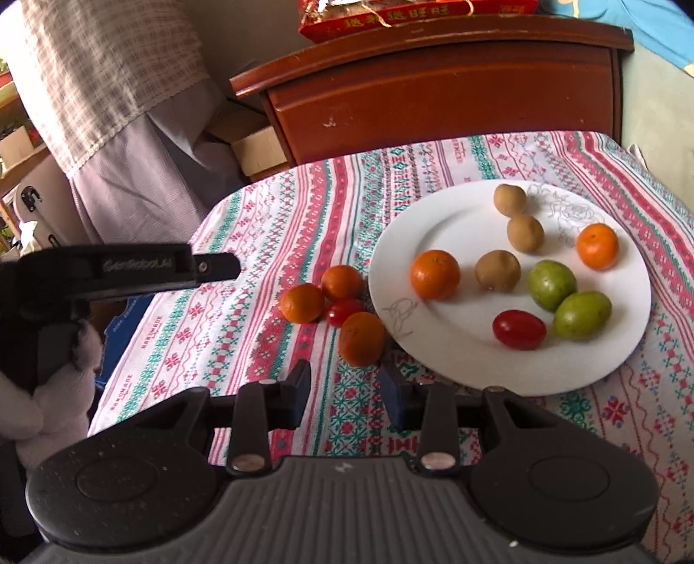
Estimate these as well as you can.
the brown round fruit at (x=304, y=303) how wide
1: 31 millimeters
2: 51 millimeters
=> 1: 31 millimeters
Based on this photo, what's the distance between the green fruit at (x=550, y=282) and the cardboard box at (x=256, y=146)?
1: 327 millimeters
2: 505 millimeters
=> 2: 505 millimeters
